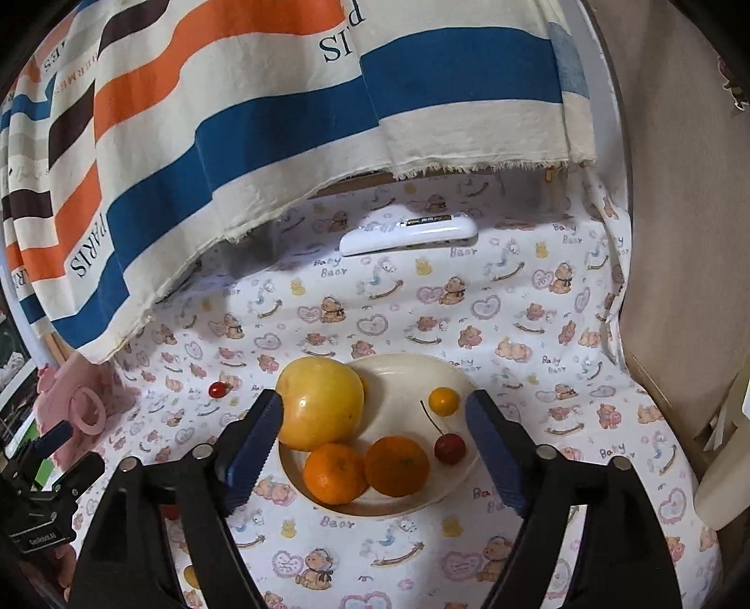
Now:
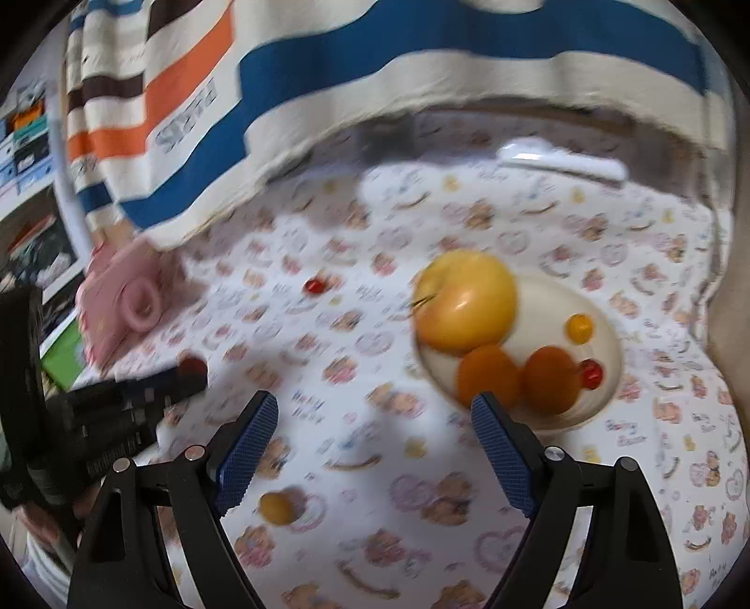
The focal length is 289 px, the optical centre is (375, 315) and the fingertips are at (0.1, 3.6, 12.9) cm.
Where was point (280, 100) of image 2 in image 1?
[141, 248]
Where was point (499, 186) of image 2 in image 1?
[341, 280]
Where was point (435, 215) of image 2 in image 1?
[293, 317]
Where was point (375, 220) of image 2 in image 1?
[247, 329]
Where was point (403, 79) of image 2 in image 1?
[223, 211]
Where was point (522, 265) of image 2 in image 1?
[391, 341]
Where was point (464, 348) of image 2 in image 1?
[309, 448]
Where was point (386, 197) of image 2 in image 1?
[249, 309]
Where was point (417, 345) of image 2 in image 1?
[283, 445]
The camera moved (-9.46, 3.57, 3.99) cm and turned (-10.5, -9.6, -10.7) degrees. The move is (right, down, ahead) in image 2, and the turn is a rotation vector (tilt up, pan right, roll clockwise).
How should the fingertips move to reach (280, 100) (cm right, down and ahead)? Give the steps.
Match in image 1: (141, 248)
Lens distortion: too large to triangulate
Depth ~ 17.6 cm
Right of the camera ~ -7.7 cm
Down from the camera ~ -17.6 cm
From the fingertips = (right, down, depth) - fingertips = (-7.7, -17.6, 17.6) - (0.1, 3.6, 12.9) = (-7.8, -21.2, 4.7) cm
Between the fingers? no
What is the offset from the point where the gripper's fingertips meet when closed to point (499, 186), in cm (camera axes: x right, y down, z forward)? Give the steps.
Match in image 1: (341, 280)
Lens distortion: too large to triangulate
Depth ~ 24.0 cm
Right of the camera ~ 12.0 cm
Down from the camera ~ -12.6 cm
From the fingertips = (right, down, depth) - fingertips = (12.0, -12.6, 24.0) - (0.1, 3.6, 12.9) = (11.9, -16.2, 11.1) cm
Between the fingers? no
